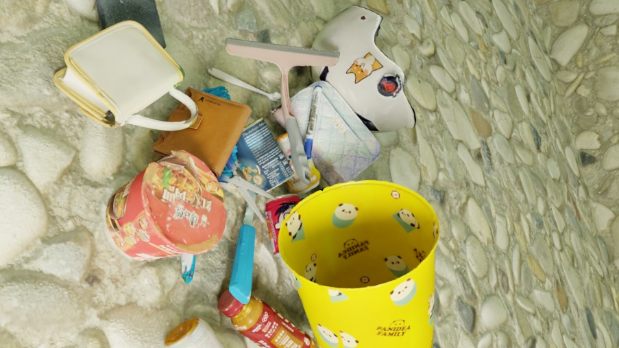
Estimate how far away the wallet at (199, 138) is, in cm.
92.3
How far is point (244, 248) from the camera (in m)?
0.96
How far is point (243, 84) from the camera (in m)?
1.13
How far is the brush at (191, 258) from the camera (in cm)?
95.9
